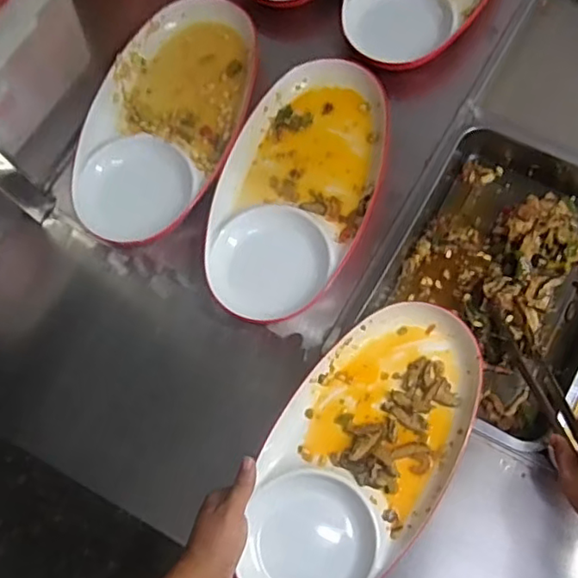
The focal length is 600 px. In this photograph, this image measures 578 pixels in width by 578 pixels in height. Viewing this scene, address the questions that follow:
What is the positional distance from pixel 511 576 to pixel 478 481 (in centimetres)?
10.9

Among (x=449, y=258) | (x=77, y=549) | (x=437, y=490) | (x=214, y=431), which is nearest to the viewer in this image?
(x=437, y=490)

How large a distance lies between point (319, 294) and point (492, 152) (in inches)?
11.78

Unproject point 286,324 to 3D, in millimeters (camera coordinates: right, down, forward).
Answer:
(-2, 42, 692)

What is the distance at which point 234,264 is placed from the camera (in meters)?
0.711

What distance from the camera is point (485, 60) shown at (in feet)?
2.596

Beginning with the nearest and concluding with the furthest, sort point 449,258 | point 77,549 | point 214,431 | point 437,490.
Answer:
1. point 437,490
2. point 214,431
3. point 449,258
4. point 77,549

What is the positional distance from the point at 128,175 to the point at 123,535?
93.3 centimetres

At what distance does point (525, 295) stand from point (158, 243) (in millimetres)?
438

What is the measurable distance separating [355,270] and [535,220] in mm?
220

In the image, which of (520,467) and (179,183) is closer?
(520,467)

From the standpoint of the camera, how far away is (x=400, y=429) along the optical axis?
599 millimetres

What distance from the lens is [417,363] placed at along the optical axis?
62.3cm

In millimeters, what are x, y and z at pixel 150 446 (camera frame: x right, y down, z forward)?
(-151, 174, 661)

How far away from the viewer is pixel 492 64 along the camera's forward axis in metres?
0.795

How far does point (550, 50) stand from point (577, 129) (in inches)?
4.57

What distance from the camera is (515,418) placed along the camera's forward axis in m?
0.629

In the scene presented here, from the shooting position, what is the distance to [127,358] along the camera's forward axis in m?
0.703

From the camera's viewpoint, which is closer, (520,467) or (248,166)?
(520,467)

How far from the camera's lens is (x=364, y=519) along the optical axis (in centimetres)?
56.1

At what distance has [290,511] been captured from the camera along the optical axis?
0.574 m

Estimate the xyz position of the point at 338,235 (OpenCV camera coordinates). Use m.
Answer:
(0.060, -0.060, 0.712)
